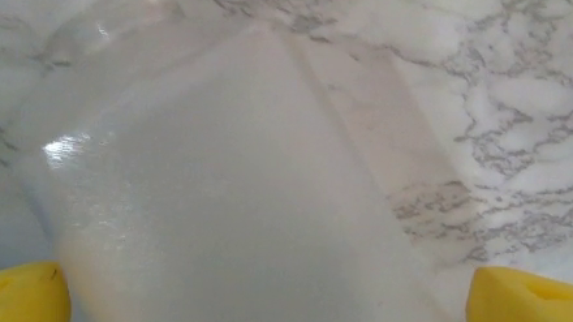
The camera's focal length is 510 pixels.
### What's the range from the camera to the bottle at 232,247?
13.6cm

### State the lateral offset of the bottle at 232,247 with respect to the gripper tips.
left: 1.0cm

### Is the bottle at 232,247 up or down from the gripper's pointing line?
down

